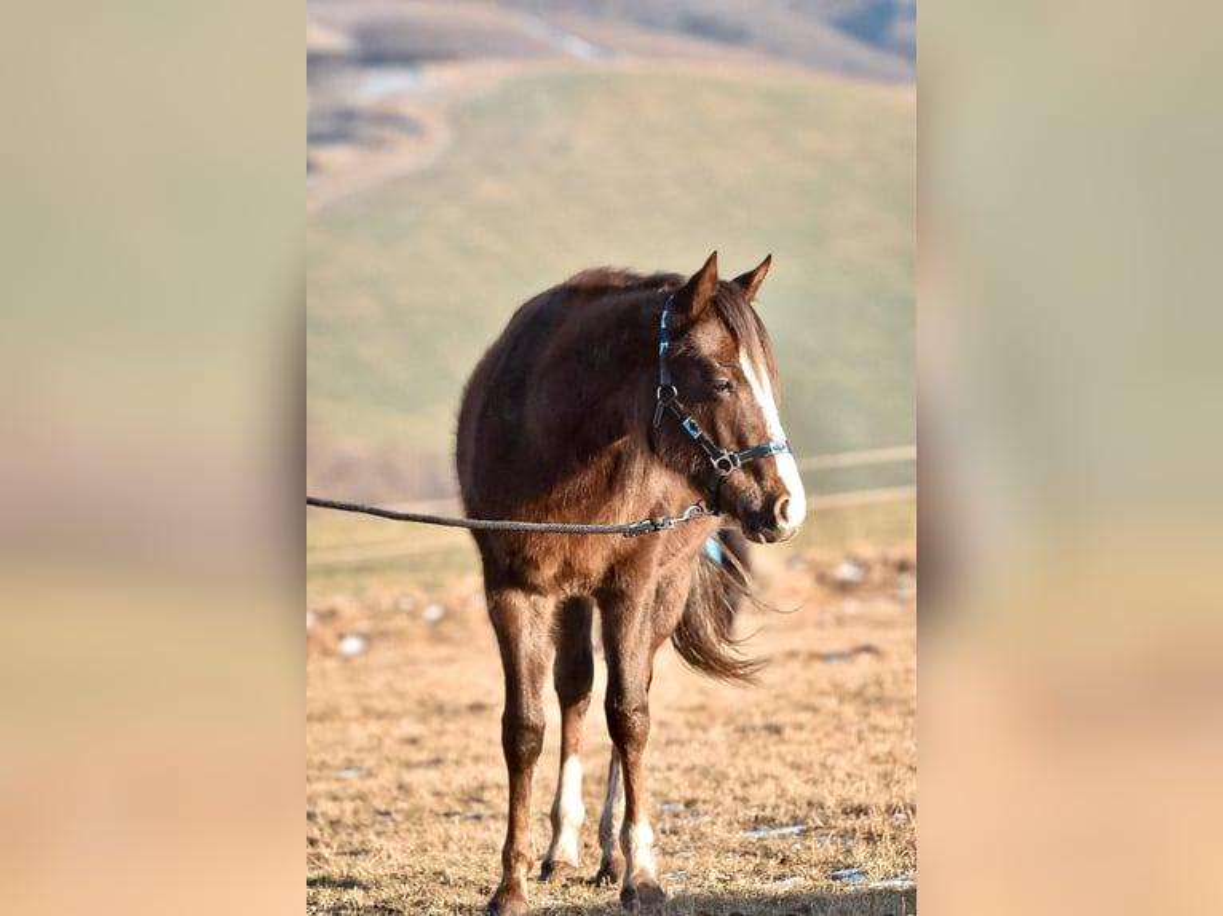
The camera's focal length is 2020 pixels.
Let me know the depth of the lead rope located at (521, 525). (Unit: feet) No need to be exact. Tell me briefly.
It's about 15 feet away.

